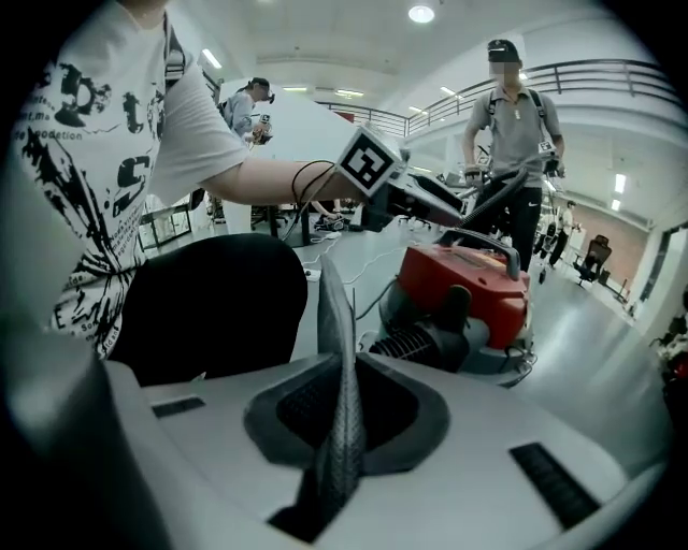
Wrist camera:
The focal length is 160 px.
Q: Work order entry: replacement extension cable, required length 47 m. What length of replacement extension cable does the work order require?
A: The work order requires 47 m of replacement extension cable.
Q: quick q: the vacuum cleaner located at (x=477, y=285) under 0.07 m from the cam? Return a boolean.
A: False
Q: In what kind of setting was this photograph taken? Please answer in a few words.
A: A large indoor workspace
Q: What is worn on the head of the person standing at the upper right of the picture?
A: The person standing at the upper right is wearing a dark cap.
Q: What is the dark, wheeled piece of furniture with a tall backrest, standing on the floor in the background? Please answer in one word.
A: Chair
